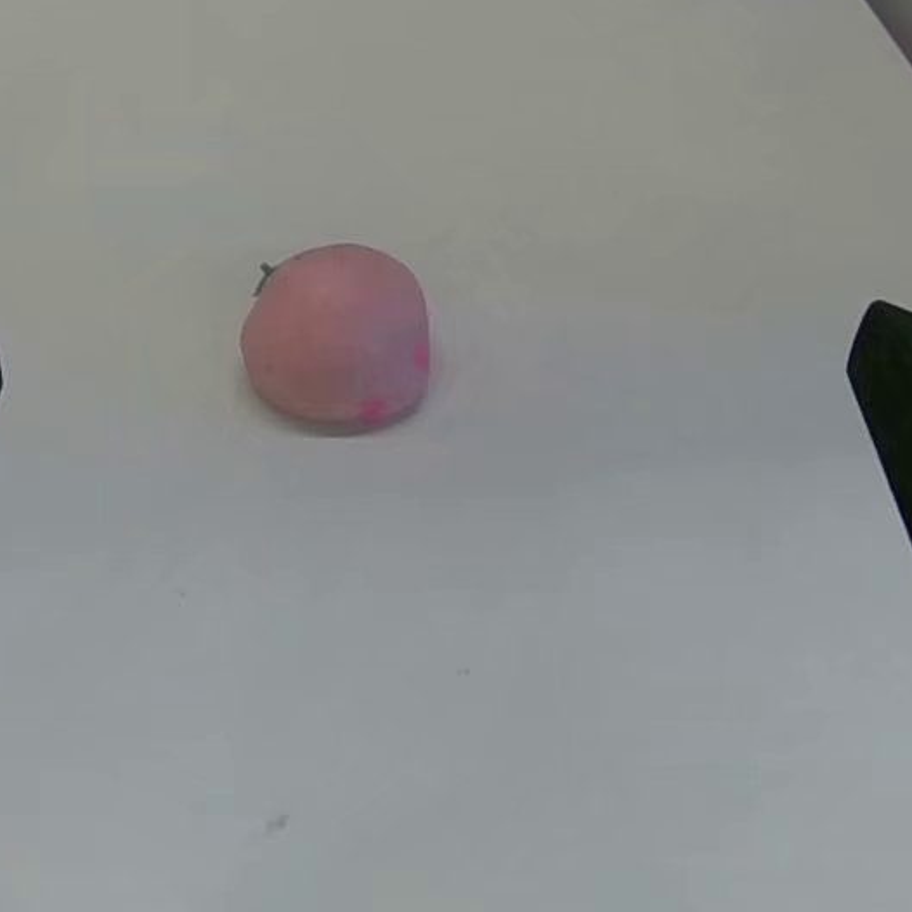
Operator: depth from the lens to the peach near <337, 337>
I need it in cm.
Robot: 34.0 centimeters
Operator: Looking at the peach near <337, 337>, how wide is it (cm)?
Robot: 6.1 centimeters
